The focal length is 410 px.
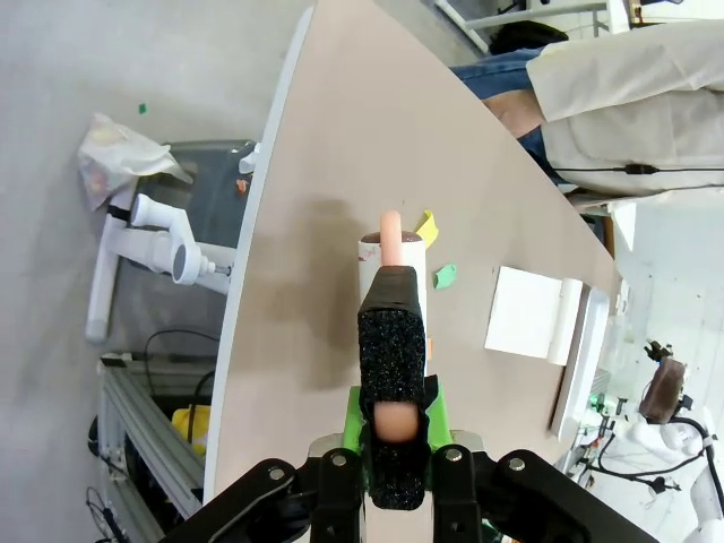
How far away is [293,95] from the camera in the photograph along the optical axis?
244 mm

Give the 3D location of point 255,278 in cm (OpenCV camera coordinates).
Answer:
(-6.5, 0.1, 24.5)

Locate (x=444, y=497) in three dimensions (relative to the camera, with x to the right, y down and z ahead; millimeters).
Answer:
(18, 49, 82)

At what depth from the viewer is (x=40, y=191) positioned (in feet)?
2.431

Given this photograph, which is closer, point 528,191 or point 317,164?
point 317,164

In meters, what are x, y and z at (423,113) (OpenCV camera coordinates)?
(0.054, -0.144, 0.340)

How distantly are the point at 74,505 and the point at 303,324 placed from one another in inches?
44.63

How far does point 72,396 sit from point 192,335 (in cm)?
38.6

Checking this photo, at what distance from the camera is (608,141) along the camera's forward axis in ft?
1.918

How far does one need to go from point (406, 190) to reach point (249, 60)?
3.346ft

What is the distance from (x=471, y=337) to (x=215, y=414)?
1.003 feet

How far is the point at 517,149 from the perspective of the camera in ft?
1.604

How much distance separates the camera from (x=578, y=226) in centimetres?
74.0

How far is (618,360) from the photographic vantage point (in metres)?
2.093

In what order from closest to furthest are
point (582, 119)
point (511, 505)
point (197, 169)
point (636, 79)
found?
point (511, 505), point (636, 79), point (582, 119), point (197, 169)

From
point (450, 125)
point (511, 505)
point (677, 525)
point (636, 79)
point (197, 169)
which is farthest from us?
point (677, 525)

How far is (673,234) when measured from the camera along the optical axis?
2.935 meters

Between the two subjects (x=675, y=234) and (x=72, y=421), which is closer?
(x=72, y=421)

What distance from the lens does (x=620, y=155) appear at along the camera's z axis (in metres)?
0.588

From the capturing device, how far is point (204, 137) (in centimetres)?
103.3

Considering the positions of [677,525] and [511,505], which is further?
[677,525]

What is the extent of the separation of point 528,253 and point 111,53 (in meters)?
1.054

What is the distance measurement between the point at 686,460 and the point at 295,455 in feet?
7.011
